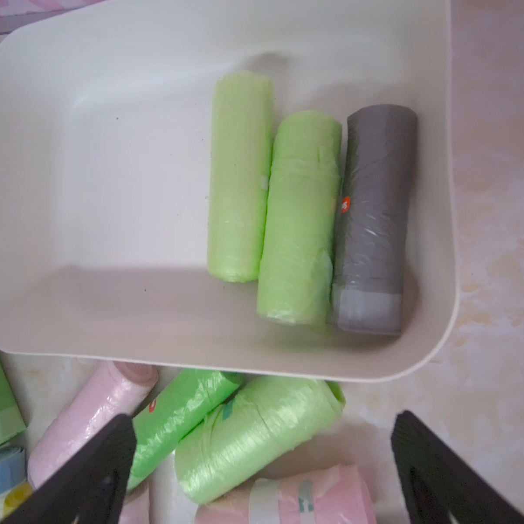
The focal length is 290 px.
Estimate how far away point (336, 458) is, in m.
0.239
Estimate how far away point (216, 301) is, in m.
0.271
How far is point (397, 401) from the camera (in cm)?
22.9
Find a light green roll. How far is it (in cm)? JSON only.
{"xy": [297, 270], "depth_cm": 20.2}
